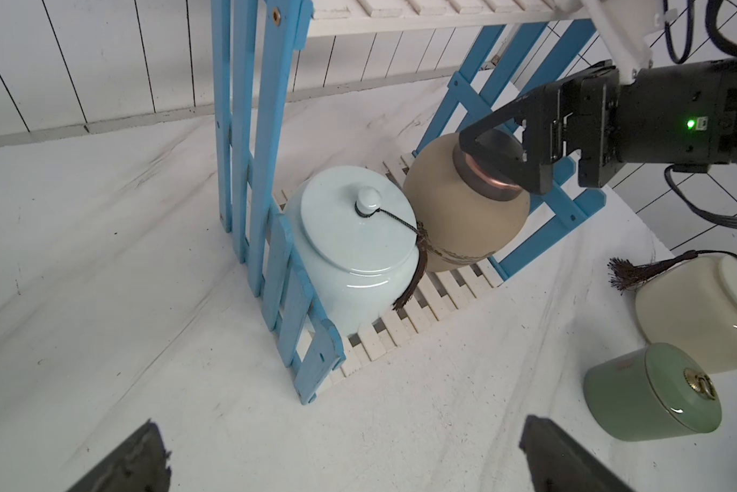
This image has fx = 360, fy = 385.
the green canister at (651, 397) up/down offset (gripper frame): down: 206 mm
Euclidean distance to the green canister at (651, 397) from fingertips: 410 mm
